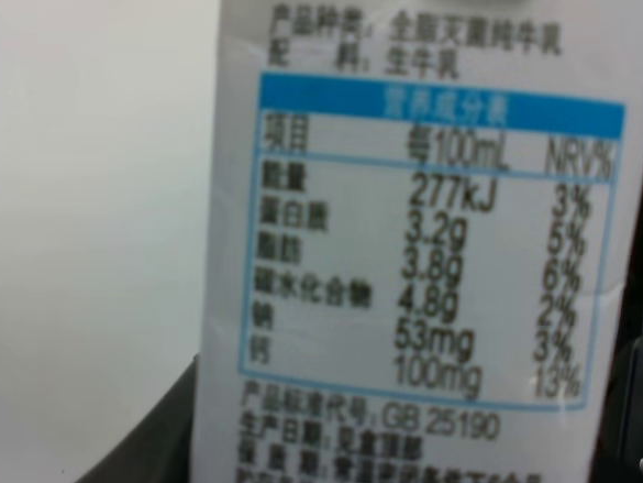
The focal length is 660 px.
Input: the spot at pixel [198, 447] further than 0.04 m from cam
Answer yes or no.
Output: Yes
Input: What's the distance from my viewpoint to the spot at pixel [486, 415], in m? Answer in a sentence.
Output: Judging by eye, the spot at pixel [486, 415] is 0.068 m from the camera.
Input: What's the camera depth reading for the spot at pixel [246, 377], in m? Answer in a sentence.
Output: The distance from the camera to the spot at pixel [246, 377] comes out to 0.071 m.
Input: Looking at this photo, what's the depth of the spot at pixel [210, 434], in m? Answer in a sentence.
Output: The range from the camera to the spot at pixel [210, 434] is 0.073 m.
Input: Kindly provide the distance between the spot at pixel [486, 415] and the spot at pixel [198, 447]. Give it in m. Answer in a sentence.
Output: The real-world distance between the spot at pixel [486, 415] and the spot at pixel [198, 447] is approximately 0.032 m.
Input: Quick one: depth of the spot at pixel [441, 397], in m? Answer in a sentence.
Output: From the viewpoint of this photo, the spot at pixel [441, 397] is 0.068 m away.
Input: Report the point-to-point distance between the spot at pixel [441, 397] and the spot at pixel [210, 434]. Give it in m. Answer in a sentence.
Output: Measured in 3D, the distance from the spot at pixel [441, 397] to the spot at pixel [210, 434] is 0.026 m.
